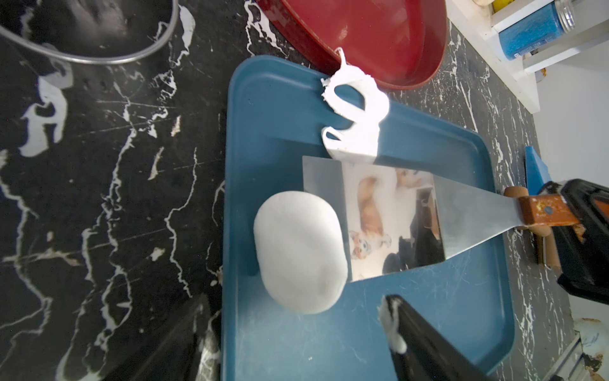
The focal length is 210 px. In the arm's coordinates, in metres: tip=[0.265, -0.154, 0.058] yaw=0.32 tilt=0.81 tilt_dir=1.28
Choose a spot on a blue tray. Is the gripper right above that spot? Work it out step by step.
Blue tray: pixel (278, 344)
Going straight down, the gripper lands at: (259, 282)
Offset right in the picture ≈ 0.013 m
Offset up in the picture ≈ -0.036 m
Picture right, in the arm's axes = (cos(yaw), sin(yaw)) = (cos(0.32), sin(0.32)) = (0.949, 0.315)
Picture up, in the arm's axes = (-sin(yaw), cos(yaw)) = (-0.315, 0.949)
Move = offset right × picture right + offset up × picture up = 0.013 × (0.949, 0.315) + (-0.036) × (-0.315, 0.949) = (0.024, -0.030) m
Goal = tip + move = (0.265, -0.154) + (0.024, -0.030) = (0.289, -0.184) m
Length of the move = √(0.024² + (-0.030)²) = 0.038 m
Lined up (within 0.02 m)? 0.038 ≥ 0.02, so no
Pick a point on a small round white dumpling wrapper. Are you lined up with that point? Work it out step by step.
Small round white dumpling wrapper: pixel (297, 226)
Going straight down, the gripper lands at: (259, 282)
Offset right in the picture ≈ 0.006 m
Offset up in the picture ≈ 0.033 m
Picture right, in the arm's axes = (cos(yaw), sin(yaw)) = (cos(0.32), sin(0.32)) = (0.949, 0.315)
Picture up, in the arm's axes = (-sin(yaw), cos(yaw)) = (-0.315, 0.949)
Move = offset right × picture right + offset up × picture up = 0.006 × (0.949, 0.315) + 0.033 × (-0.315, 0.949) = (-0.005, 0.033) m
Goal = tip + move = (0.265, -0.154) + (-0.005, 0.033) = (0.260, -0.121) m
Length of the move = √((-0.005)² + 0.033²) = 0.033 m
Lined up (within 0.02 m)? 0.033 ≥ 0.02, so no
